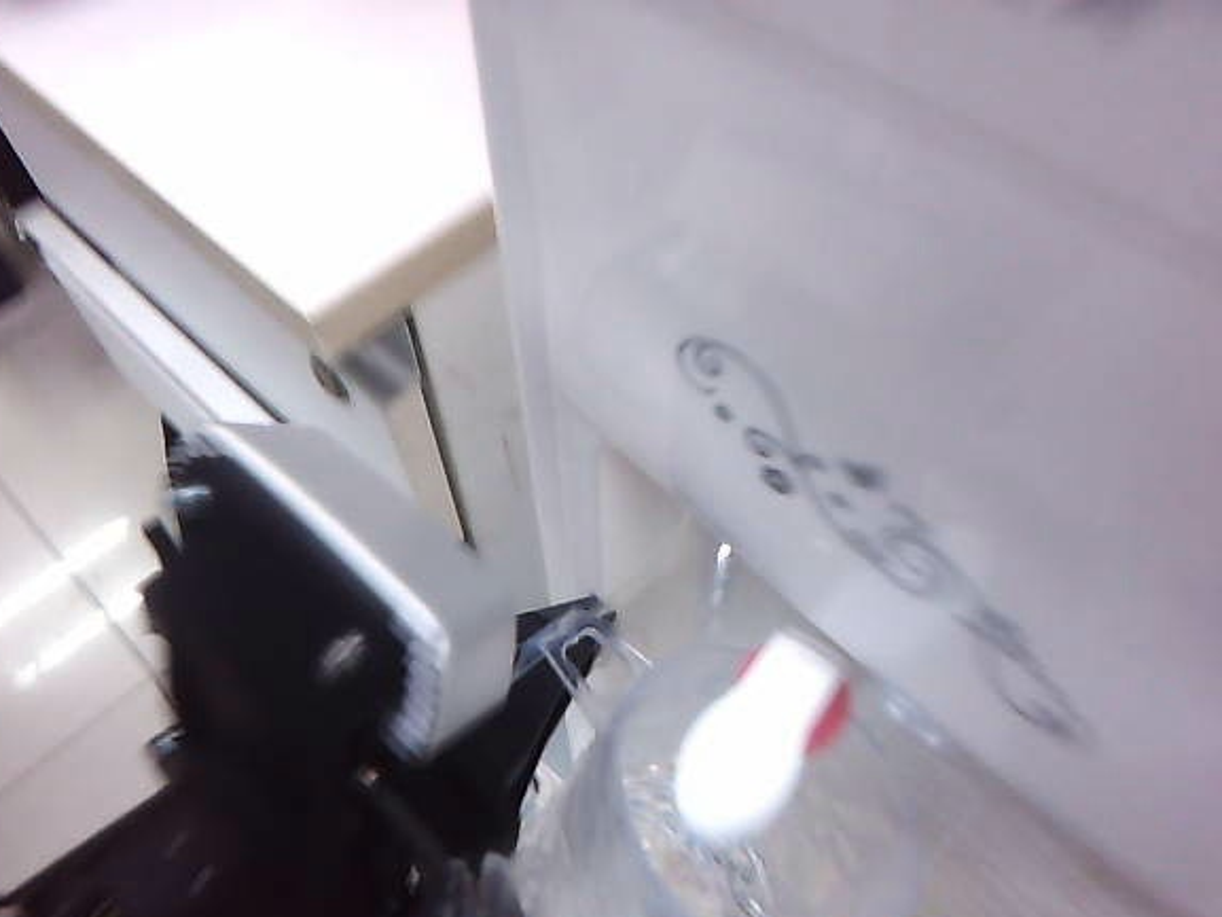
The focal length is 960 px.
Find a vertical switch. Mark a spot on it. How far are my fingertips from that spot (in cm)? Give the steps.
Where the fingertips would meet: pixel (466, 880), depth ~ 9.6 cm
Vertical switch: pixel (757, 735), depth ~ 18.5 cm
Forward = object depth - fingertip depth = 18.5 - 9.6 = 8.9 cm
Right of the fingertips ~ 4.7 cm
Down from the fingertips ~ 0.7 cm
Straight-line distance = sqrt(forward**2 + right**2 + down**2) = sqrt(8.9**2 + 4.7**2 + 0.7**2) = 10.1 cm
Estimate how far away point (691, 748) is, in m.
0.184
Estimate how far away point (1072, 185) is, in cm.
9.7
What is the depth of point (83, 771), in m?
1.098
